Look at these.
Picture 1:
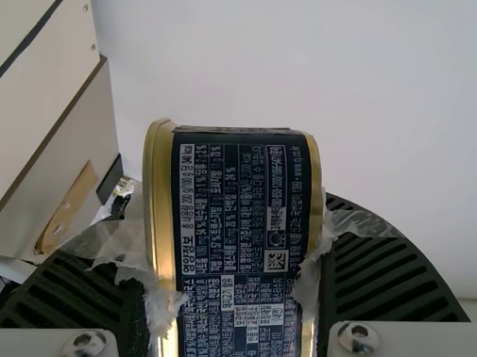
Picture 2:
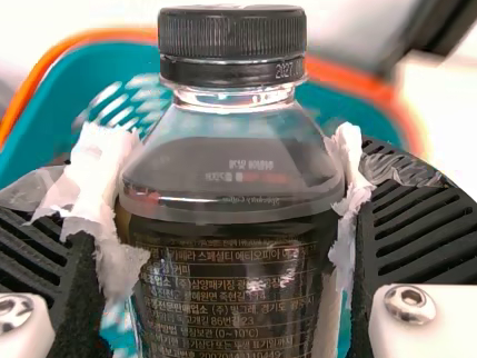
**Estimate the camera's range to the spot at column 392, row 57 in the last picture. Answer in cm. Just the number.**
37.3

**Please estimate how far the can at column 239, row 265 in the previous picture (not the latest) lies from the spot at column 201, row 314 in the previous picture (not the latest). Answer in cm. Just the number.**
1.8

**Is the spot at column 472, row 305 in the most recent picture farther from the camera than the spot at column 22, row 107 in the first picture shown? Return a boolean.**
false

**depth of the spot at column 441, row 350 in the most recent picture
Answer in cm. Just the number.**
6.2

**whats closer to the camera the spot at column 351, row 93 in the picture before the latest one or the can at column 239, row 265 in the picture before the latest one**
can at column 239, row 265 in the picture before the latest one

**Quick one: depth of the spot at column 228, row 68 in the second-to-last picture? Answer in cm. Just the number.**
75.6

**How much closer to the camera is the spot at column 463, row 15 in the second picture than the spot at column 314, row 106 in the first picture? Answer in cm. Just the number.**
44.1

